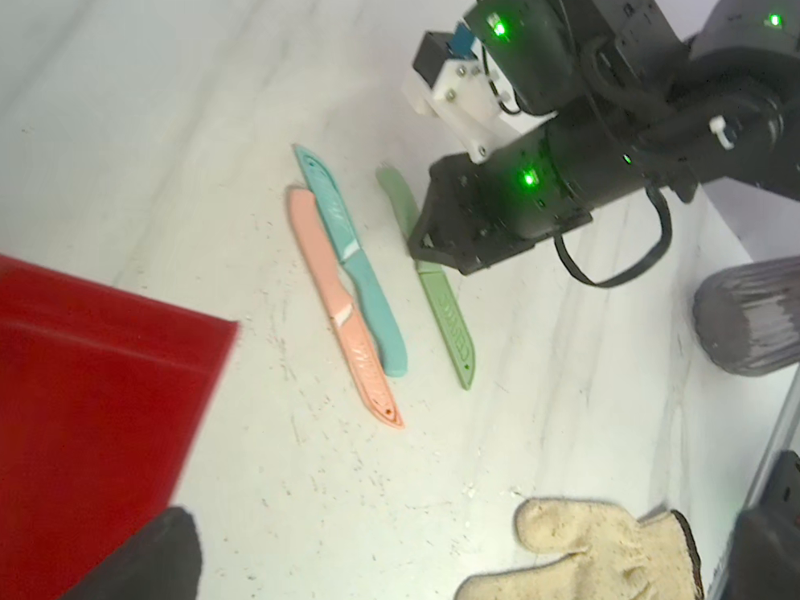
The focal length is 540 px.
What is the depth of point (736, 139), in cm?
21.6
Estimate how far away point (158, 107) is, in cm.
36.0
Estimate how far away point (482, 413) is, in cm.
40.3
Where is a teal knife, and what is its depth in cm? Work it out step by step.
Pixel: (332, 207)
Edges: (309, 151), (402, 375)
Span in pixels = sqrt((402 - 309)^2 + (375 - 151)^2) = 243 px
Physical span ≈ 16.6 cm
Depth = focal length * physical span / span in pixels = 540 * 16.6 / 243 = 36.9 cm
